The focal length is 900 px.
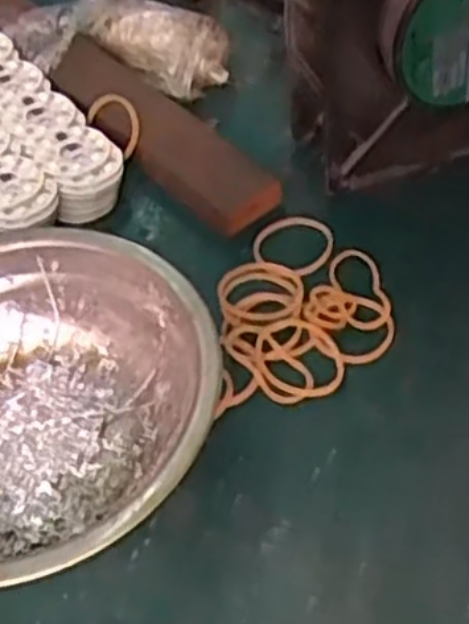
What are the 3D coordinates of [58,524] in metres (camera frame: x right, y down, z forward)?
(-0.056, 0.068, 0.283)

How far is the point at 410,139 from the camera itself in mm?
396

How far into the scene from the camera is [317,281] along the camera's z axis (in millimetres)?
346

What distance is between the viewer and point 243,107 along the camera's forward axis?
1.423ft

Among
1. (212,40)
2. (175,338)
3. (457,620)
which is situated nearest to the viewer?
(457,620)

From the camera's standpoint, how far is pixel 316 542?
0.909 feet

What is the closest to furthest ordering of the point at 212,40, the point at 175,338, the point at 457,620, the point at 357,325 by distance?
the point at 457,620, the point at 175,338, the point at 357,325, the point at 212,40

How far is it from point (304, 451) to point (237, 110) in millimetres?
195

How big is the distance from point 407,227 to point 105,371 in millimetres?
133

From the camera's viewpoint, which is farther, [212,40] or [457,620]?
[212,40]

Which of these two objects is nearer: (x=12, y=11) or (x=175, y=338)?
(x=175, y=338)

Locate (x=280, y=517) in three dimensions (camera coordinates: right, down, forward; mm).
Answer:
(15, 66, 283)

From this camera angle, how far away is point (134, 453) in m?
0.298

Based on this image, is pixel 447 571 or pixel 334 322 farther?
pixel 334 322

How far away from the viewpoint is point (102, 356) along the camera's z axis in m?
0.321

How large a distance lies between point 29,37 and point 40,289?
17.0cm

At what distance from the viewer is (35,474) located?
29.4cm

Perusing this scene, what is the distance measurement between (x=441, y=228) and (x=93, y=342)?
0.476ft

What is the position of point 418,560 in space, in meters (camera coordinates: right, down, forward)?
(0.057, 0.077, 0.272)

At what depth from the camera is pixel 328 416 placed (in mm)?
307

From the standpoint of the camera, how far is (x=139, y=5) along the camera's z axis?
1.420ft

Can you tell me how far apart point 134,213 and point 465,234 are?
0.138m
